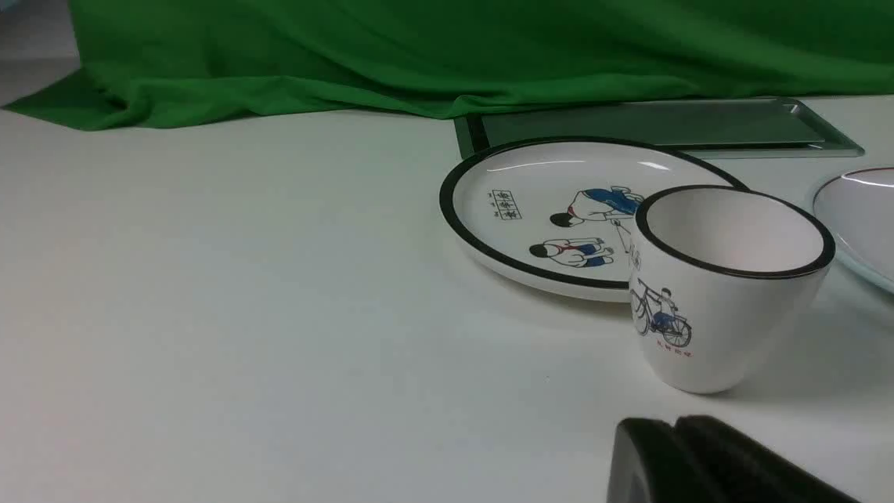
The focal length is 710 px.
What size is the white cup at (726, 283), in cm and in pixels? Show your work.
Real size ≈ 9.3 cm
Edges: (711, 393), (740, 189)
Size in the image = √((740 - 711)² + (393 - 189)²) = 206 px
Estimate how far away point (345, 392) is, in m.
0.332
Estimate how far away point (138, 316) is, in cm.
38.4
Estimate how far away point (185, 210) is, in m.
0.480
